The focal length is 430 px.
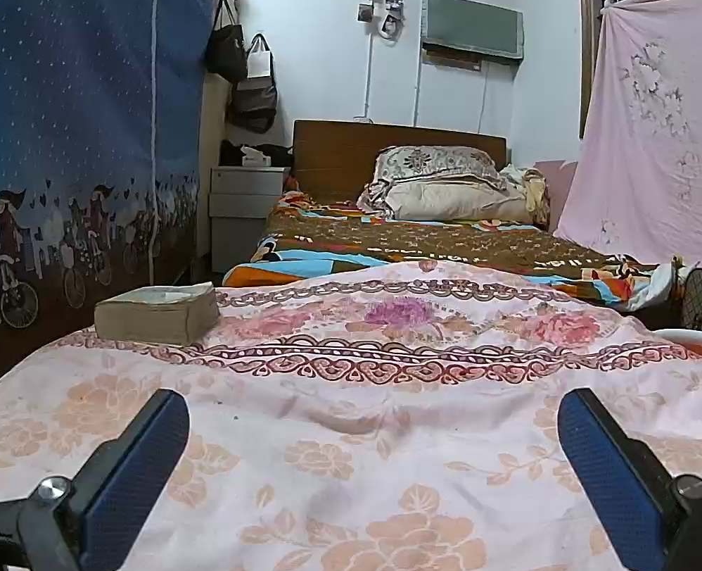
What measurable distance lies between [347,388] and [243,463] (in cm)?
9.5

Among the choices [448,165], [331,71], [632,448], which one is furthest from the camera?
[331,71]

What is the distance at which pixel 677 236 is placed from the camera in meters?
1.273

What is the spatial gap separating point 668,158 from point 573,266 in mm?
671

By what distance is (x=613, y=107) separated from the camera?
1636 mm

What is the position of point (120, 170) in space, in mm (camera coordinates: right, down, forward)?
(-643, -313, 1052)

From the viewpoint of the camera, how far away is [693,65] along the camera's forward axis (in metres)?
1.092

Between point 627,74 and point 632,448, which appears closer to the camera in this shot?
point 632,448

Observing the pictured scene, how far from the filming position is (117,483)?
69 millimetres

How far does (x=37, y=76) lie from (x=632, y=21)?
222.7cm

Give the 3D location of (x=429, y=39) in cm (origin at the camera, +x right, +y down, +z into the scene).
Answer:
(51.3, -164.5, 252.8)

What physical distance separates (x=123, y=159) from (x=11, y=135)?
48.8 cm

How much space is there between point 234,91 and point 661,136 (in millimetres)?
2406

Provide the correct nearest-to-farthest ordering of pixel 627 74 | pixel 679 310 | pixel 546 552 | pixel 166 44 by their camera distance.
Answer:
pixel 546 552 → pixel 679 310 → pixel 166 44 → pixel 627 74

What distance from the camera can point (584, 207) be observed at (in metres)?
1.824

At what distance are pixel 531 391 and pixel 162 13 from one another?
1.528m

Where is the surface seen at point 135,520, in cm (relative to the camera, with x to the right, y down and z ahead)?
(-4.5, 4.9, 7.2)

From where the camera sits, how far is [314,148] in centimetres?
266.3

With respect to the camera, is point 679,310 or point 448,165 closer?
point 679,310

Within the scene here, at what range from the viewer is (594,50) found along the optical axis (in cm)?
173.3

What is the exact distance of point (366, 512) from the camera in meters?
0.169

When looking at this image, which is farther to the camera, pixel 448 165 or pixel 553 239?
pixel 448 165

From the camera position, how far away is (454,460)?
203 mm
